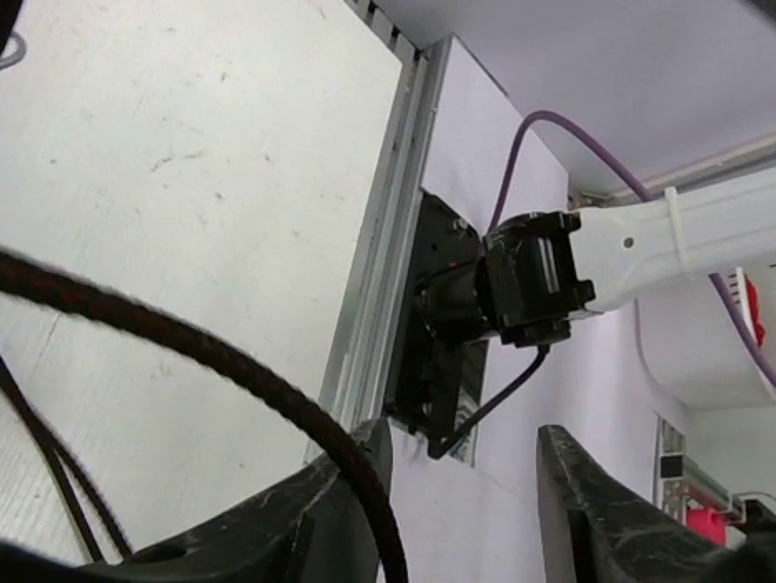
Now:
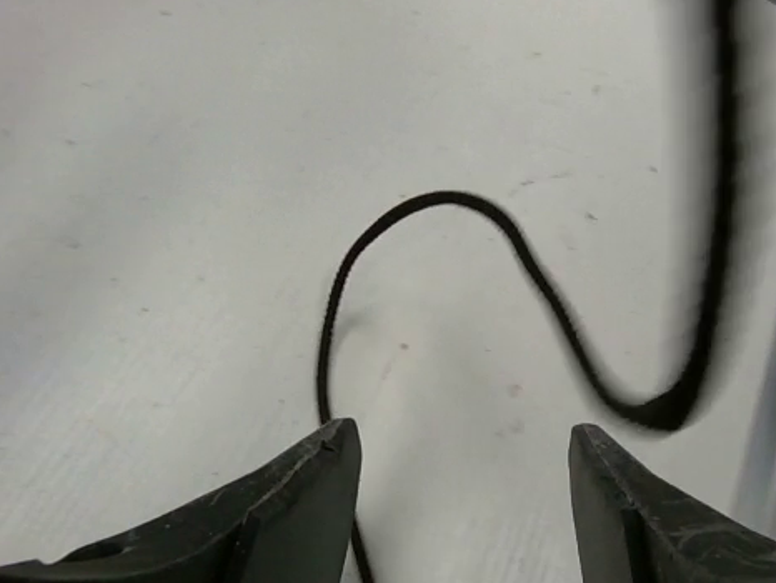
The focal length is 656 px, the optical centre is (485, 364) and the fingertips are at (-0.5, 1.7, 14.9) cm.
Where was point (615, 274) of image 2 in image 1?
[238, 246]
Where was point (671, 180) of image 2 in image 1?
[283, 170]
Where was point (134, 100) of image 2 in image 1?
out of view
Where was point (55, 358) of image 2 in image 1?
out of view
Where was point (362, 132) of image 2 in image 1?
[5, 86]
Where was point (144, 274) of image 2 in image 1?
out of view
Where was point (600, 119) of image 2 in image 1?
[226, 105]
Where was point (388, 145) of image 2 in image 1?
[35, 105]
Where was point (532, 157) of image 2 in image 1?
[169, 135]
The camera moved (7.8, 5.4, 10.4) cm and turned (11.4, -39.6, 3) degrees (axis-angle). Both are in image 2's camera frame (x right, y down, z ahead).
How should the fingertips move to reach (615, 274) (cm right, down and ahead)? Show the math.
In image 1: (238, 246)
Lens distortion: small
With the camera's turn undone = (238, 246) rotated by (-11.4, 39.6, -3) degrees = (710, 384)
Shift in y = 384 − 274 = 110 px
Pixels from centre = 384 − 364 = 20 px
Depth = (focal length × move down − pixels from centre × move ahead) ÷ shift = (656 × 5.4 − 20 × 10.4) ÷ 110 = (3542.4 − 208) ÷ 110 = 3334.4 ÷ 110 = 30.3 cm
Right of the camera = (x − centre x) × depth ÷ focal length = (615 − 485) × 30.3 ÷ 656 = 6.0 cm
Down from the camera = (y − centre y) × depth ÷ focal length = (274 − 364) × 30.3 ÷ 656 = -4.2 cm
Offset = (right, down, depth) − fingertips = (6.0, -4.2, 30.3) − (-0.5, 1.7, 14.9) = (6.5, -5.9, 15.4) cm
Between the fingers? no
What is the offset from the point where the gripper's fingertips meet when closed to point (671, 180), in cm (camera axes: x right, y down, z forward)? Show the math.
In image 1: (283, 170)
Lens distortion: small
With the camera's turn undone = (283, 170) rotated by (-11.4, 39.6, -3) degrees = (750, 305)
Shift in y = 305 − 180 = 125 px
Pixels from centre = 305 − 364 = -59 px
Depth = (focal length × move down − pixels from centre × move ahead) ÷ shift = (656 × 5.4 − (-59) × 10.4) ÷ 125 = (3542.4 − (-613.6)) ÷ 125 = 4156 ÷ 125 = 33.2 cm
Right of the camera = (x − centre x) × depth ÷ focal length = (671 − 485) × 33.2 ÷ 656 = 9.4 cm
Down from the camera = (y − centre y) × depth ÷ focal length = (180 − 364) × 33.2 ÷ 656 = -9.3 cm
Offset = (right, down, depth) − fingertips = (9.4, -9.3, 33.2) − (-0.5, 1.7, 14.9) = (9.9, -11.0, 18.3) cm
Between the fingers? no
